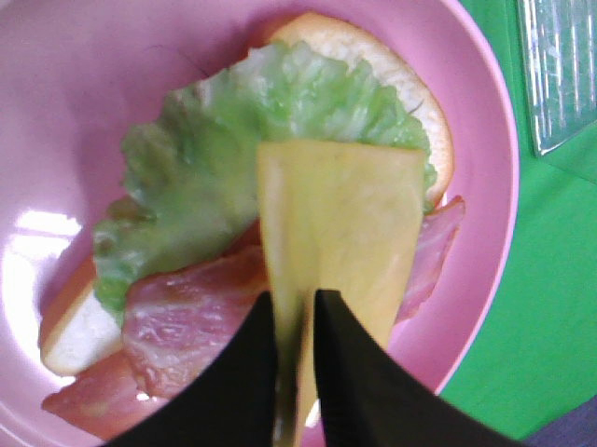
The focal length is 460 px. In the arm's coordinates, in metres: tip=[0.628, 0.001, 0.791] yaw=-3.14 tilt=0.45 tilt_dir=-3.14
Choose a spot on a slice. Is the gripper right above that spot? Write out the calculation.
Slice: at (340, 204)
Going straight down, the gripper lands at: (296, 323)
Offset right in the image ≈ 0.021 m
Offset up in the image ≈ 0.026 m
Image right, in the arm's axes = (cos(yaw), sin(yaw)) = (cos(-3.14), sin(-3.14)) = (-1.000, -0.002)
Image up, in the arm's axes = (-sin(yaw), cos(yaw)) = (0.002, -1.000)
Move = offset right × image right + offset up × image up = 0.021 × (-1.000, -0.002) + 0.026 × (0.002, -1.000) = (-0.021, -0.026) m
Goal = tip + move = (0.628, 0.001) + (-0.021, -0.026) = (0.607, -0.025) m
Length of the move = √((-0.021)² + (-0.026)²) = 0.033 m
Lined up (within 0.02 m)? 0.033 ≥ 0.02, so no
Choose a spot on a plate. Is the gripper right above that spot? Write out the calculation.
Plate: at (90, 67)
Going straight down, the gripper lands at: (296, 323)
Offset right in the image ≈ -0.039 m
Offset up in the image ≈ 0.062 m
Image right, in the arm's axes = (cos(yaw), sin(yaw)) = (cos(-3.14), sin(-3.14)) = (-1.000, -0.002)
Image up, in the arm's axes = (-sin(yaw), cos(yaw)) = (0.002, -1.000)
Move = offset right × image right + offset up × image up = -0.039 × (-1.000, -0.002) + 0.062 × (0.002, -1.000) = (0.039, -0.062) m
Goal = tip + move = (0.628, 0.001) + (0.039, -0.062) = (0.667, -0.061) m
Length of the move = √(0.039² + (-0.062)²) = 0.073 m
Lined up (within 0.02 m)? 0.073 ≥ 0.02, so no
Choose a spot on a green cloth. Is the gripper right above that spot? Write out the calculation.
Green cloth: at (527, 370)
Going straight down, the gripper lands at: (296, 323)
Offset right in the image ≈ 0.192 m
Offset up in the image ≈ -0.125 m
Image right, in the arm's axes = (cos(yaw), sin(yaw)) = (cos(-3.14), sin(-3.14)) = (-1.000, -0.002)
Image up, in the arm's axes = (-sin(yaw), cos(yaw)) = (0.002, -1.000)
Move = offset right × image right + offset up × image up = 0.192 × (-1.000, -0.002) + (-0.125) × (0.002, -1.000) = (-0.192, 0.125) m
Goal = tip + move = (0.628, 0.001) + (-0.192, 0.125) = (0.436, 0.126) m
Length of the move = √((-0.192)² + 0.125²) = 0.229 m
Lined up (within 0.02 m)? 0.229 ≥ 0.02, so no
